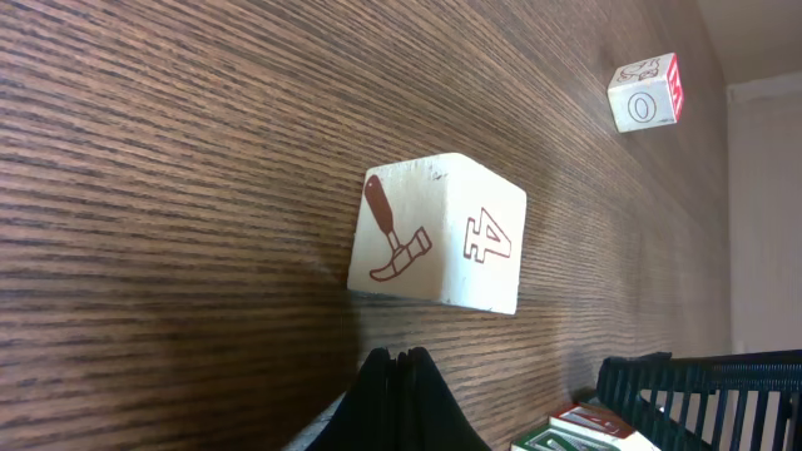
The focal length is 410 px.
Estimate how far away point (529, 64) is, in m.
0.17
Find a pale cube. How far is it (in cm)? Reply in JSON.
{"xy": [439, 238], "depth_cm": 8.0}
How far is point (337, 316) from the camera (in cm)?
9.7
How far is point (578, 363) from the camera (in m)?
0.20
